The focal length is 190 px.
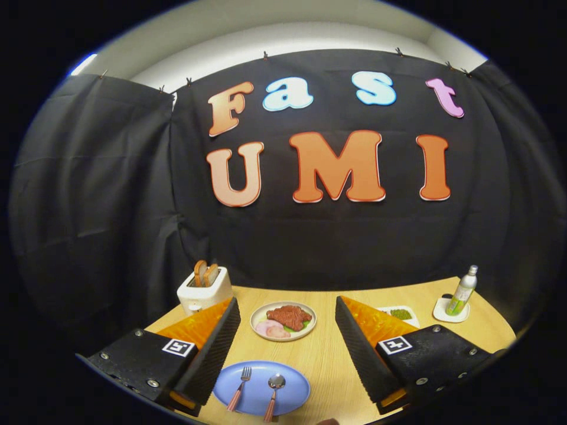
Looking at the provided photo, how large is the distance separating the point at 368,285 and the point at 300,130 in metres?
0.793

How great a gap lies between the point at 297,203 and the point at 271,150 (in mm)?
268

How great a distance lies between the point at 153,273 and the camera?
0.780 m

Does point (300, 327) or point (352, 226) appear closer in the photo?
point (300, 327)

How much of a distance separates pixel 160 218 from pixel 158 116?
66.0 cm

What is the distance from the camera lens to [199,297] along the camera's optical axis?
0.432 meters

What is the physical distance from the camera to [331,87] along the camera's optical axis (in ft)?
2.055

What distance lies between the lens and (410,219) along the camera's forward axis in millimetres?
633

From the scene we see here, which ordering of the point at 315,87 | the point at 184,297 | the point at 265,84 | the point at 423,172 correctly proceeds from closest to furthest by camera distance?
the point at 184,297
the point at 423,172
the point at 315,87
the point at 265,84

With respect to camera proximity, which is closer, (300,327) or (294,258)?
(300,327)

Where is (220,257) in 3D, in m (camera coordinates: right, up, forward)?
(-0.325, -0.264, 0.936)

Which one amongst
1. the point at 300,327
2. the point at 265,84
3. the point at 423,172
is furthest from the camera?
the point at 265,84

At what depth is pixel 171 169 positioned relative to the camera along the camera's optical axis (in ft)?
2.903

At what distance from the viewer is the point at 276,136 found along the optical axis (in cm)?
73.4

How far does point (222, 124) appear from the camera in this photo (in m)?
0.793

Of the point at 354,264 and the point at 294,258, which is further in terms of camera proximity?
the point at 294,258

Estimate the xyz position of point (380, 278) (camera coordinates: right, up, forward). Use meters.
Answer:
(0.410, -0.320, 0.703)

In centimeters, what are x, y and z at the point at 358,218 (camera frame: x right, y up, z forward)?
(28.4, -2.5, 69.7)

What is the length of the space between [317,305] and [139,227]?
886 millimetres

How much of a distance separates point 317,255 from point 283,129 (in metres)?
0.607

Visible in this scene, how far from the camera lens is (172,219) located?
897mm

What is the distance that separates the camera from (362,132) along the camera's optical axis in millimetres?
633

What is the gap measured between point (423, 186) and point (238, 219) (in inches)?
31.22
